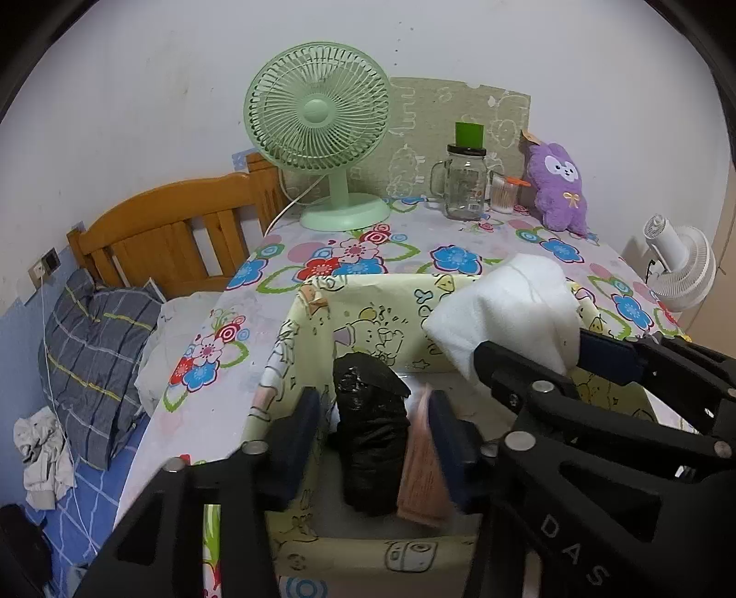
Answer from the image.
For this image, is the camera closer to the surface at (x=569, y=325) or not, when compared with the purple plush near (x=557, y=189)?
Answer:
yes
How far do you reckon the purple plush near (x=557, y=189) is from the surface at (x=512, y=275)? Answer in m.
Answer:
Around 0.511 meters, point to point.
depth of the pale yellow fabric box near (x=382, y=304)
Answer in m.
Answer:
About 0.181 meters from the camera.
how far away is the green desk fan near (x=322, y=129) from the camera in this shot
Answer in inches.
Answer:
The depth is 12.5 inches.
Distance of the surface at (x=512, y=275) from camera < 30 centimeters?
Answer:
yes
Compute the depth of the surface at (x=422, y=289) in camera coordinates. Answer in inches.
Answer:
Roughly 6.8 inches.
